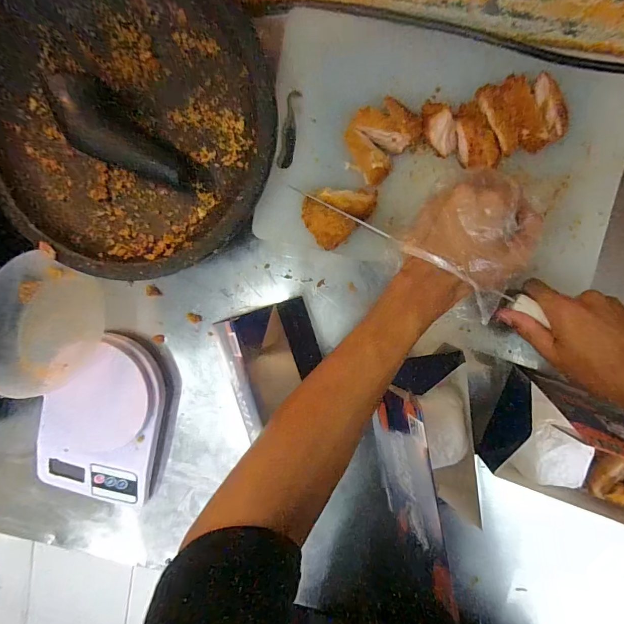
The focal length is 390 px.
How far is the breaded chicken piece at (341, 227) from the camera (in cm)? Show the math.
Edges: (301, 207), (376, 207)
Real size ≈ 7.7 cm
Size in pixels = 376 - 301 = 75 px
Distance from the camera = focal length * real size / size in pixels = 390 * 7.7 / 75 = 40.0 cm
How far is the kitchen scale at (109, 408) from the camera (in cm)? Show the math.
Edges: (107, 332), (107, 501)
Real size ≈ 19.9 cm
Size in pixels = 501 - 332 = 169 px
Distance from the camera = focal length * real size / size in pixels = 390 * 19.9 / 169 = 45.9 cm
